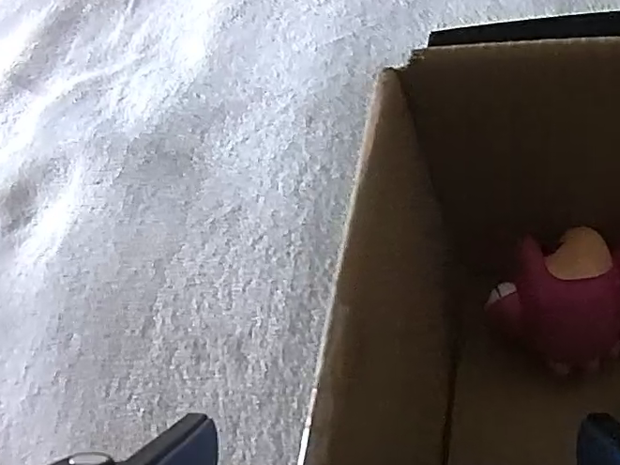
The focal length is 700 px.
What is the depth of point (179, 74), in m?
0.412
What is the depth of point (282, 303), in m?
0.266
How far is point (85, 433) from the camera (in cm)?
25.2
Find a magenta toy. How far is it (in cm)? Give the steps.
Location: (571, 303)
Endpoints: (583, 370), (606, 244)
Size in pixels = √((606 − 583)² + (370 − 244)²) = 128 px
True size ≈ 3.6 cm
Depth = focal length × true size / size in pixels = 700 × 3.6 / 128 = 19.7 cm
